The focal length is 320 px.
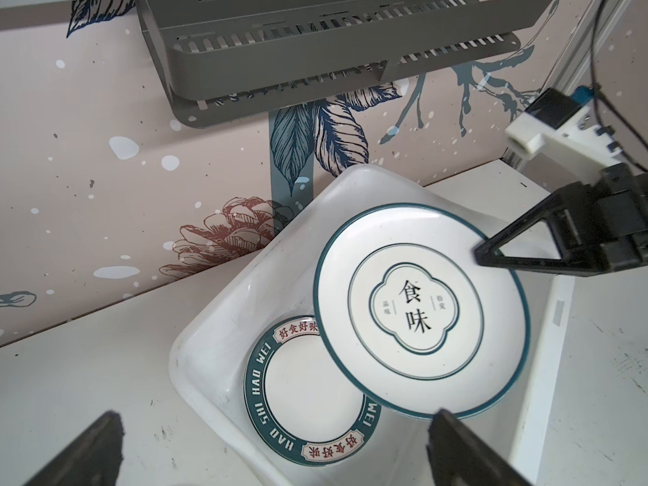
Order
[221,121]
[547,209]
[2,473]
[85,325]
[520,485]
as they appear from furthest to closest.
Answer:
[85,325] > [2,473] > [547,209] > [221,121] > [520,485]

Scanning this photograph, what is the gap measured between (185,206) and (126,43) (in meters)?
0.217

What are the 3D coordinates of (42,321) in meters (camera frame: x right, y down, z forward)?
(-0.447, 0.117, 0.438)

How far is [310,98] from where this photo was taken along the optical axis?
28.4cm

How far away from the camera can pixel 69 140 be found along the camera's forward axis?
322mm

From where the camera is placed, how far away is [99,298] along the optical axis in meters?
0.473

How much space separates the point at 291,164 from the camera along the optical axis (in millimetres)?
535

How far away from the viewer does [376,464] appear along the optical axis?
1.300ft

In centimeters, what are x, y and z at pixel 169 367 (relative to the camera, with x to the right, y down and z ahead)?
(-15.2, 11.4, 28.9)

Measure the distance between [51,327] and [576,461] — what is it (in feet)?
2.484

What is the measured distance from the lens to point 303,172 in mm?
560

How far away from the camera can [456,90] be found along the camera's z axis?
646 millimetres

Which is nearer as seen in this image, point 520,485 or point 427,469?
point 520,485

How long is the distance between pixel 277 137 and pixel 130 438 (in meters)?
0.438

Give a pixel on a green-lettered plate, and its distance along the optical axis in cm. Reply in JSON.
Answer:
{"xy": [306, 392], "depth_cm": 42.1}

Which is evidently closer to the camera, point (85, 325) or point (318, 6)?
point (318, 6)

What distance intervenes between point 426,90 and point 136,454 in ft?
2.269

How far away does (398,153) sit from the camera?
2.205ft
